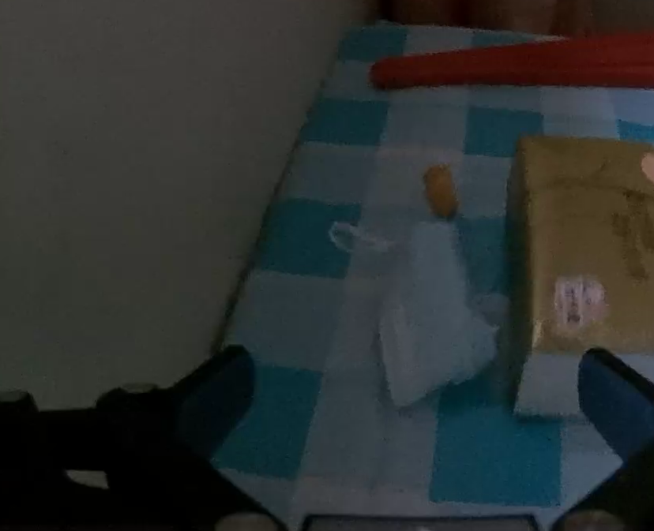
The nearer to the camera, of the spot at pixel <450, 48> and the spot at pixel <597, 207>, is the spot at pixel <597, 207>.
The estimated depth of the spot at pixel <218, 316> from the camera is 28.8 centimeters.
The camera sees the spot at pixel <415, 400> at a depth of 24.7 centimeters.
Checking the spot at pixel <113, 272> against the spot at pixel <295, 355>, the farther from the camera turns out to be the spot at pixel <295, 355>.
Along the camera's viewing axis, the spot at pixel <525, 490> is 22.0 centimeters out.
